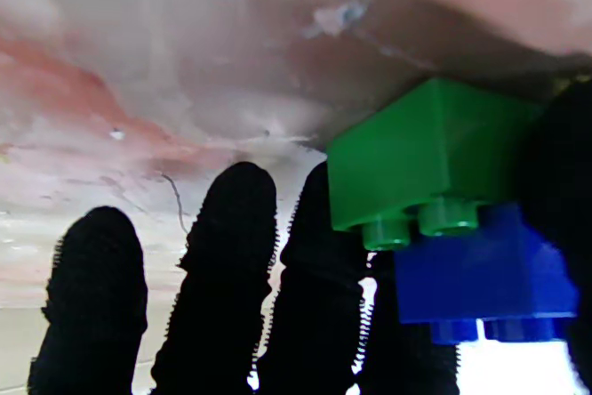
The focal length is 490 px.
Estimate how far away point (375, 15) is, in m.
0.07
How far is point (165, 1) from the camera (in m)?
0.06
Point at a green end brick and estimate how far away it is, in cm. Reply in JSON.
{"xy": [419, 163], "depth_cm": 7.8}
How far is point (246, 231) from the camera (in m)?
0.10
